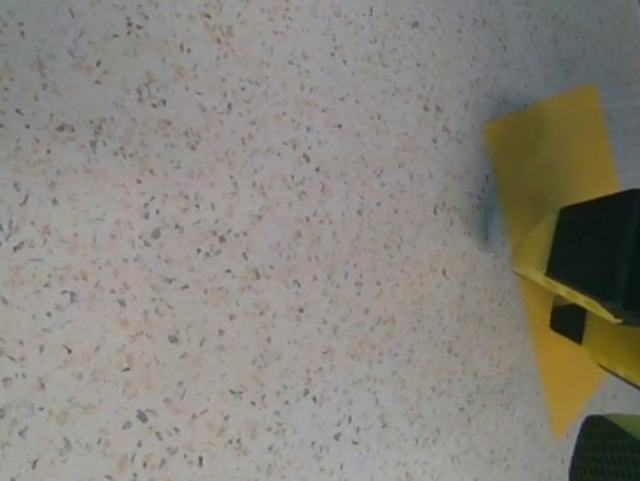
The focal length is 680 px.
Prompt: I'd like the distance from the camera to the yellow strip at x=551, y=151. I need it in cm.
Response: 47.3 centimetres

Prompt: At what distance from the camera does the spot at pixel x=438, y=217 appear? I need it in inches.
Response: 14.0 inches

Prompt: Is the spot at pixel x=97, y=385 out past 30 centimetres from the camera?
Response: Nope

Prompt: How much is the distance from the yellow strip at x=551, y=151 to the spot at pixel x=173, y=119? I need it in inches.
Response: 12.5 inches

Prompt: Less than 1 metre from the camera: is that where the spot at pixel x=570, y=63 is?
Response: Yep

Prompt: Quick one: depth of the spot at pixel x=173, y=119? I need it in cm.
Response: 23.1 centimetres

